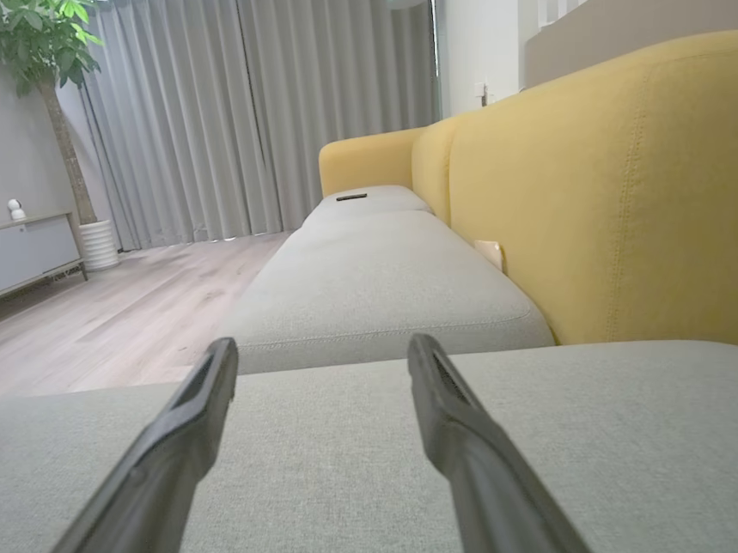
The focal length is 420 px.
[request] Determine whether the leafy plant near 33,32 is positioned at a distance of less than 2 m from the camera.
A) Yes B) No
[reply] B) No
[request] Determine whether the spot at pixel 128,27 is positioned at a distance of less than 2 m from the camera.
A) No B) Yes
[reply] A) No
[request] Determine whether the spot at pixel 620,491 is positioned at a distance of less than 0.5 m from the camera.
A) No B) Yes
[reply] B) Yes
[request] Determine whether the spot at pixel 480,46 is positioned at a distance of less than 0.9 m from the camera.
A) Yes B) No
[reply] B) No
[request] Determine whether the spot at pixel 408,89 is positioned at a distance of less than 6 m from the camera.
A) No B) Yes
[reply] B) Yes
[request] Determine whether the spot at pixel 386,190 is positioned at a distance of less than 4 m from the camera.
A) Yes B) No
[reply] A) Yes
